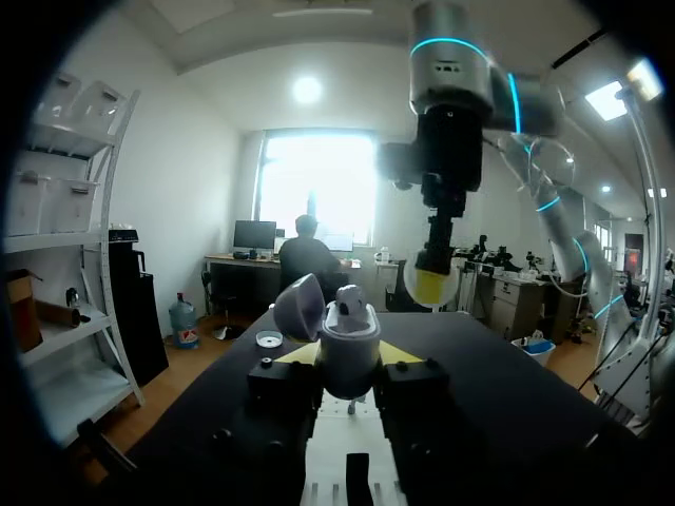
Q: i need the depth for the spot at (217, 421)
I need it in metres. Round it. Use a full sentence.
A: The estimated depth of the spot at (217, 421) from the camera is 0.19m.
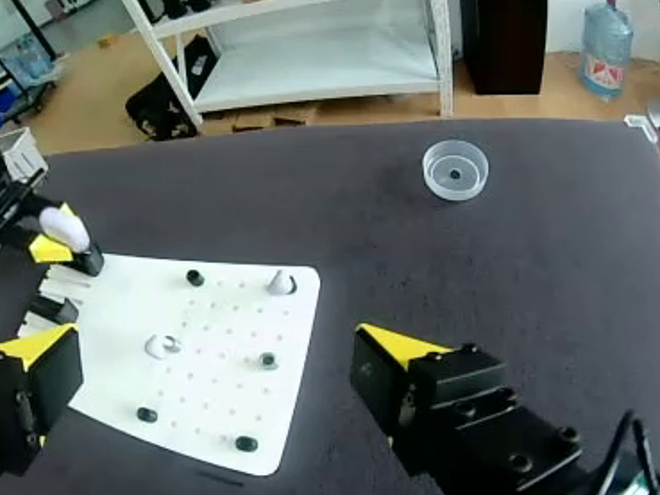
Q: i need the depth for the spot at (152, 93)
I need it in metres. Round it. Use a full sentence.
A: The estimated depth of the spot at (152, 93) from the camera is 1.66m.
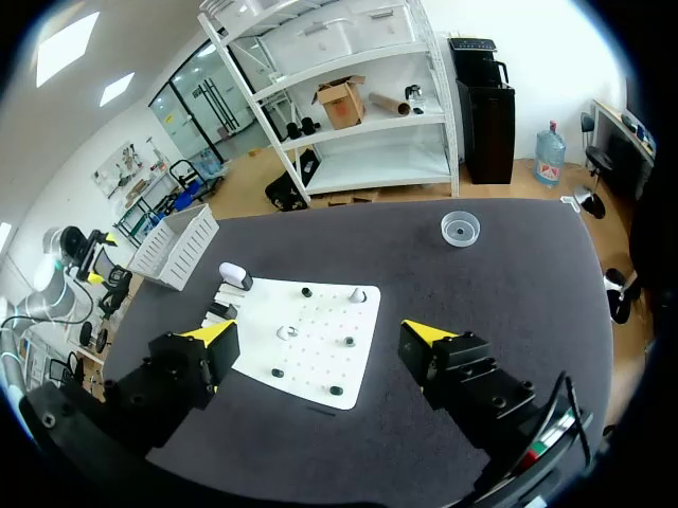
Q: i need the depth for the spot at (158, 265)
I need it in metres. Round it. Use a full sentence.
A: The estimated depth of the spot at (158, 265) from the camera is 0.64m.
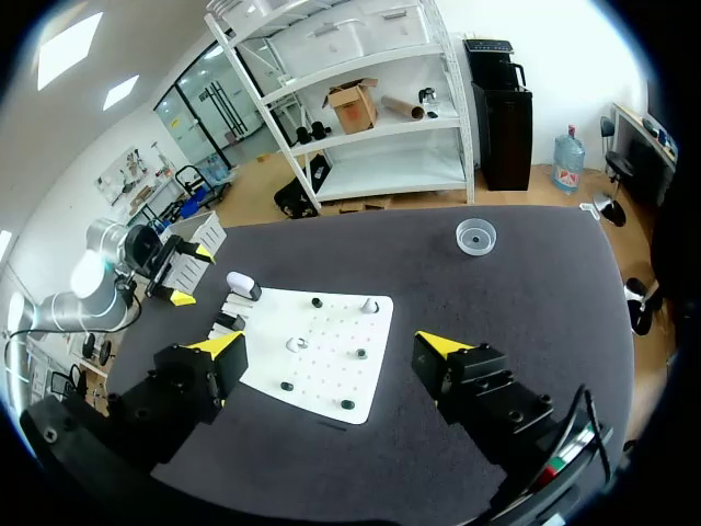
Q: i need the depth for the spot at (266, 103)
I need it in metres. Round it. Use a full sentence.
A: The estimated depth of the spot at (266, 103) from the camera is 1.13m.
